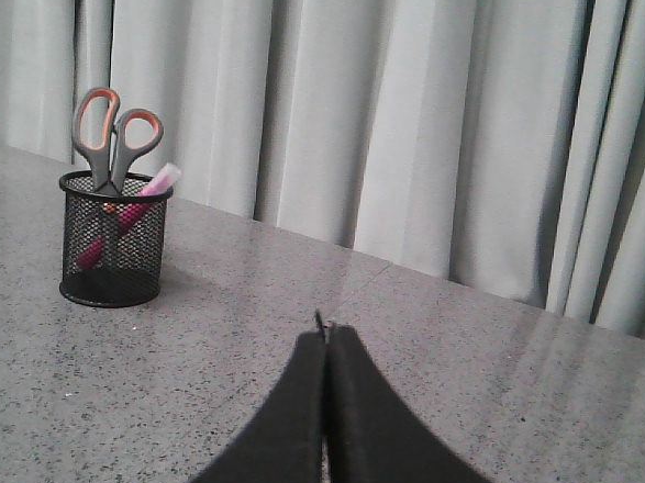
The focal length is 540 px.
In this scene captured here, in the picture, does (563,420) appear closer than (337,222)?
Yes

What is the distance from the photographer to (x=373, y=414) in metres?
0.080

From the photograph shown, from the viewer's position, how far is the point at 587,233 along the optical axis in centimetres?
61.7

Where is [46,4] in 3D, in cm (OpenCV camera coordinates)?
(-42.8, -36.8, 83.7)

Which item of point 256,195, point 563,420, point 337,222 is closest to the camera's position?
point 563,420

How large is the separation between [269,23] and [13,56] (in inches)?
19.57

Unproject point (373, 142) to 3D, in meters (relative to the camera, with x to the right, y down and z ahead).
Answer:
(0.066, -0.129, 0.692)

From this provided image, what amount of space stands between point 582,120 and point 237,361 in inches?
18.24

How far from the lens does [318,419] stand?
8.0 centimetres

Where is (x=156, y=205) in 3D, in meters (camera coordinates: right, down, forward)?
(-0.139, -0.030, 0.454)

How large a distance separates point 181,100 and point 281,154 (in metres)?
0.193

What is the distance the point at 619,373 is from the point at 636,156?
0.247 m

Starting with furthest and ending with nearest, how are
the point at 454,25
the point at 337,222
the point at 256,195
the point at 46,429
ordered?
the point at 256,195
the point at 337,222
the point at 454,25
the point at 46,429

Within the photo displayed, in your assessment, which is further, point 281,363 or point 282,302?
point 282,302

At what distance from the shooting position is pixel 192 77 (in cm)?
81.3

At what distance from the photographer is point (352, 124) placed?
0.712 meters

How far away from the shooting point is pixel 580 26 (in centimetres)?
59.0

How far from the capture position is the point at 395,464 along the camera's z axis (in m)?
0.067

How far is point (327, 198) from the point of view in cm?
73.0

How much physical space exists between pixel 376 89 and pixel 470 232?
0.223 m

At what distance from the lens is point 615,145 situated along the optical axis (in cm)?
58.8

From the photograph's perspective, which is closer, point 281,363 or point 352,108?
point 281,363

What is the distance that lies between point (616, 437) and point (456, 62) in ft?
1.392
